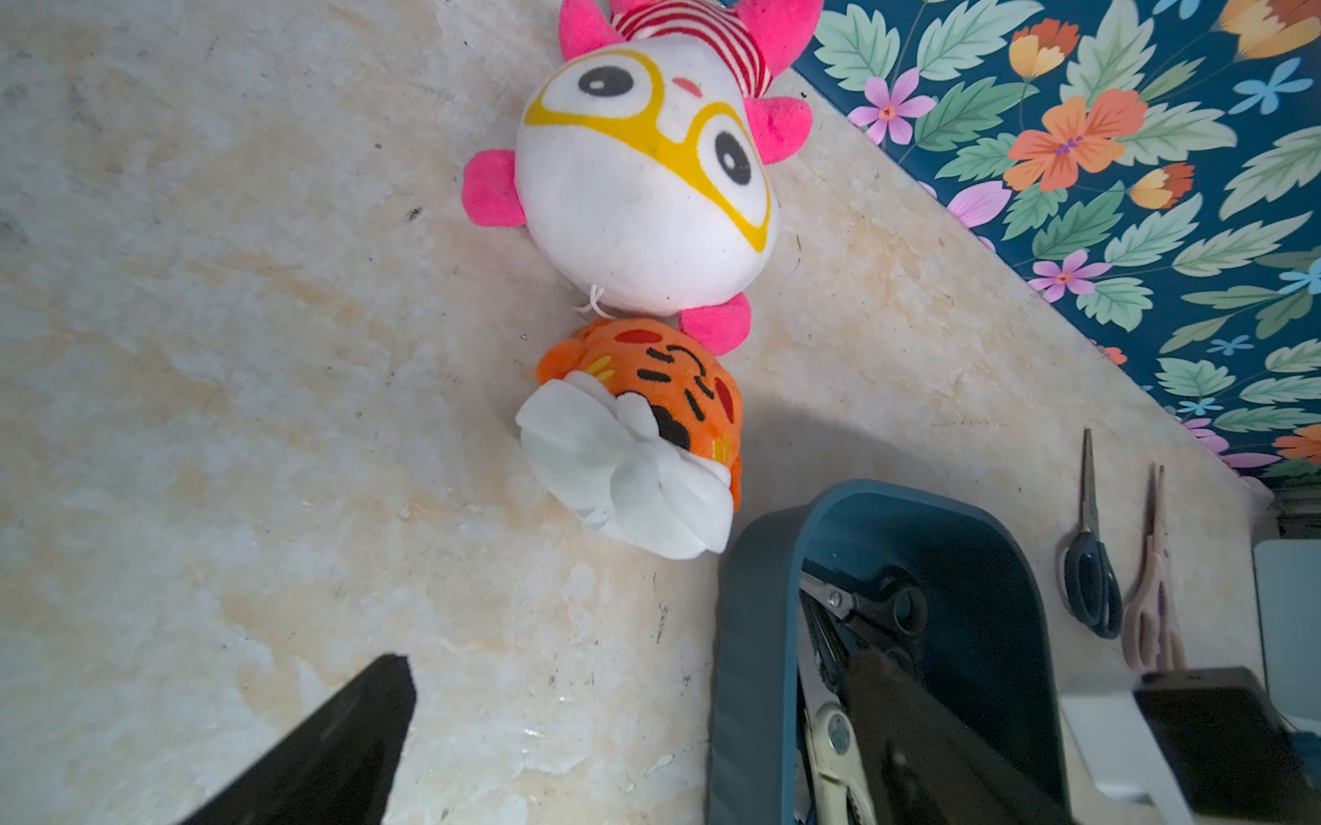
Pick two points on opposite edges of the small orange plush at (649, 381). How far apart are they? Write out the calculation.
Physical size ≈ 8.6 cm
Endpoints: (574, 333), (740, 440)
Size in pixels = √((740 - 574)² + (440 - 333)²) = 197 px
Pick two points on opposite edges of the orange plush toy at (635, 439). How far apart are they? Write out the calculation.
Physical size ≈ 8.5 cm
Endpoints: (603, 533), (673, 328)
Size in pixels = √((673 - 603)² + (533 - 328)²) = 217 px
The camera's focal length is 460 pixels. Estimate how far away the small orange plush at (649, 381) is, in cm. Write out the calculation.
Depth = focal length × physical size / size in pixels = 460 × 8.6 / 197 = 20.1 cm
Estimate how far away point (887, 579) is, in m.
0.267
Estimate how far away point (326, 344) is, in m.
0.187
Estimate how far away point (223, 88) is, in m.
0.192
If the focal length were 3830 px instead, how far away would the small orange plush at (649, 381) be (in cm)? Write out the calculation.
Depth = focal length × physical size / size in pixels = 3830 × 8.6 / 197 = 167.2 cm
